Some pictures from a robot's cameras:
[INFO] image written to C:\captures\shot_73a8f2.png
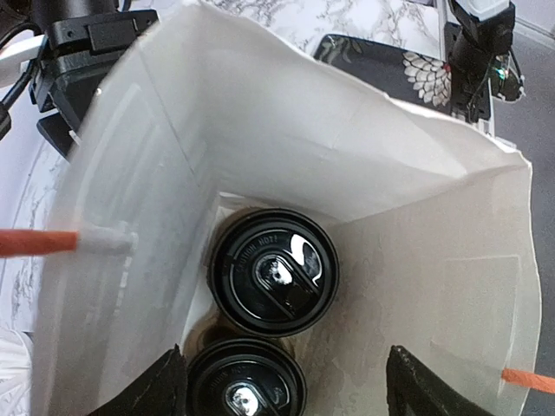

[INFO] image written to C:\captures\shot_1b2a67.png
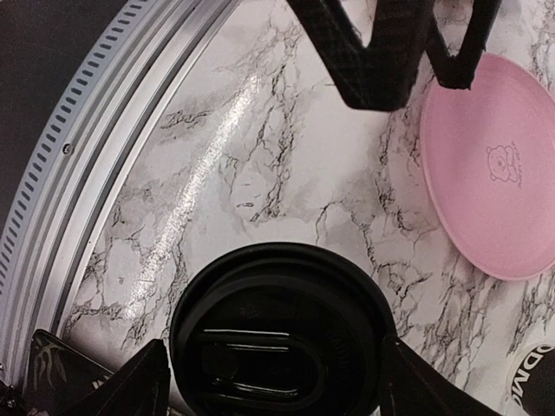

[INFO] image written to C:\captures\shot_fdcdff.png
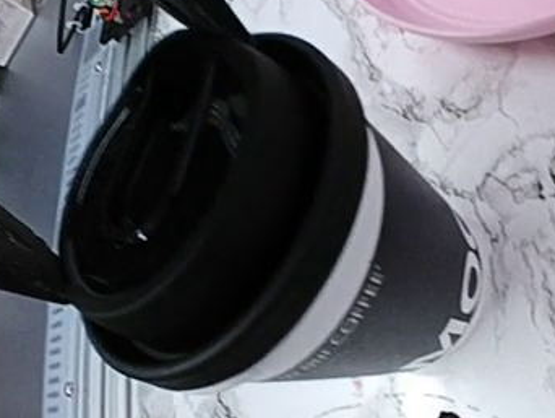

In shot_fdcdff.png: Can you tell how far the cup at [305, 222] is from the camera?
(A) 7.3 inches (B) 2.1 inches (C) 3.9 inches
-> C
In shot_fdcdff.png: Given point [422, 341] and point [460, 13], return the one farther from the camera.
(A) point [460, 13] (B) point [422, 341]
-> A
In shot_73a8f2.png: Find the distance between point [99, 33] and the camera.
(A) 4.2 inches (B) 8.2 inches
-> A
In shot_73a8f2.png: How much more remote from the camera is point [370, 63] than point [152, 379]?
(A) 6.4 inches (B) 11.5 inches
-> B
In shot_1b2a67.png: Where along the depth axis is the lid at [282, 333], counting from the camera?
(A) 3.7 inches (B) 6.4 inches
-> A
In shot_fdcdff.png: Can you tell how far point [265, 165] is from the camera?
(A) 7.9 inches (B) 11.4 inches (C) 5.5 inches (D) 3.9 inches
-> D
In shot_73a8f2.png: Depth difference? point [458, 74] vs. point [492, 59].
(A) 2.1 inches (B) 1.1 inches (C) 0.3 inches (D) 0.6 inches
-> A
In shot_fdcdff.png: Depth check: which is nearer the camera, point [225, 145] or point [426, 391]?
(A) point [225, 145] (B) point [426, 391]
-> A
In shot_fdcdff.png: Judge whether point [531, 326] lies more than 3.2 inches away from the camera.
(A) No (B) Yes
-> B
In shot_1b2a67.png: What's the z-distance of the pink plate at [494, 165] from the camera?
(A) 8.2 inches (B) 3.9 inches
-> A
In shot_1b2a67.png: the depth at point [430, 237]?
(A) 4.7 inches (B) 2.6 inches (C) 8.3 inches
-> C
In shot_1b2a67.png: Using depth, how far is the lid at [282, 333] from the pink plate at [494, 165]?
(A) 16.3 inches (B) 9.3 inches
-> B
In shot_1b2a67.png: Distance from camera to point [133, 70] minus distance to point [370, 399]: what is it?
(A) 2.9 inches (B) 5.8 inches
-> B
